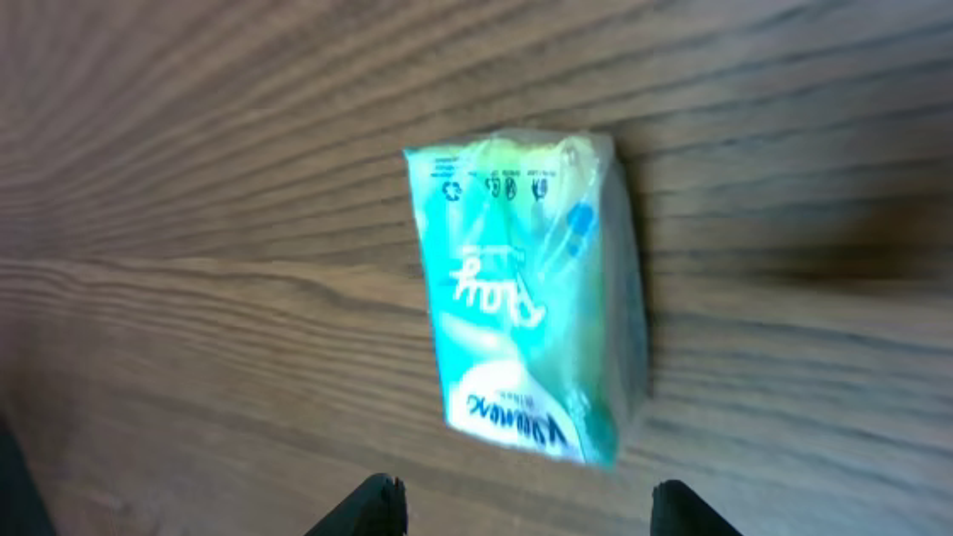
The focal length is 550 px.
Q1. Grasp planning: width of the teal packet? I need it in mm. Return JSON.
A1. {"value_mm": 50}

Q2. Along whichever side is longest, how long is the teal packet? I need it in mm. Return JSON.
A2. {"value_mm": 72}

Q3. distance camera the teal packet
I need it in mm. Return JSON.
A3. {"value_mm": 110}

